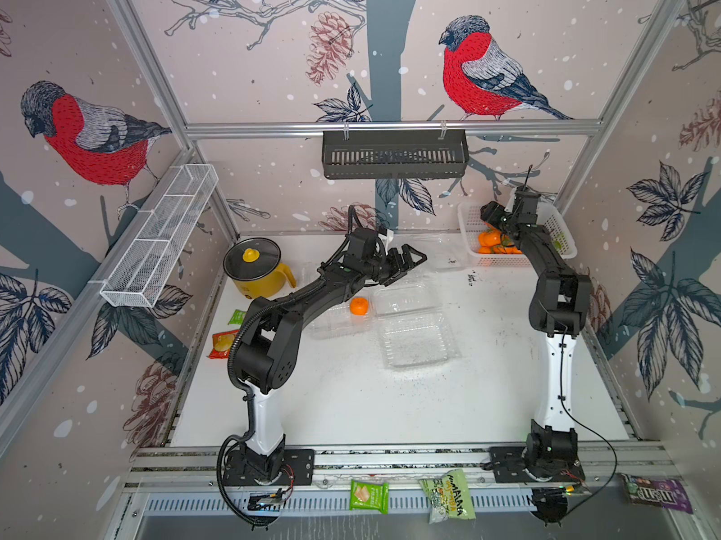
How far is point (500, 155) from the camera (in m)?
1.044
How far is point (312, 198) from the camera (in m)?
1.169
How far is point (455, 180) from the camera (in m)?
1.124
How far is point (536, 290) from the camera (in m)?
0.705
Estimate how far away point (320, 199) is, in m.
1.177
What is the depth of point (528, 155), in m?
1.045
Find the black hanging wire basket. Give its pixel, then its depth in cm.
(435, 153), 95.6 cm
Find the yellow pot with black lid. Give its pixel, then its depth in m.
(254, 266), 1.083 m
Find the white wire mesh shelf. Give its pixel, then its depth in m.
(193, 182), 0.944 m
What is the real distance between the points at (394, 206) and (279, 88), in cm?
53.1
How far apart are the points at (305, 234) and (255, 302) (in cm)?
74.9
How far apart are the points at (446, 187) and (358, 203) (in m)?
0.317
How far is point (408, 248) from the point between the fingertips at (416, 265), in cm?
9.6
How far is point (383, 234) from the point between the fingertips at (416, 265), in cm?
12.4
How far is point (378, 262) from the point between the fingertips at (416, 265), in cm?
15.4
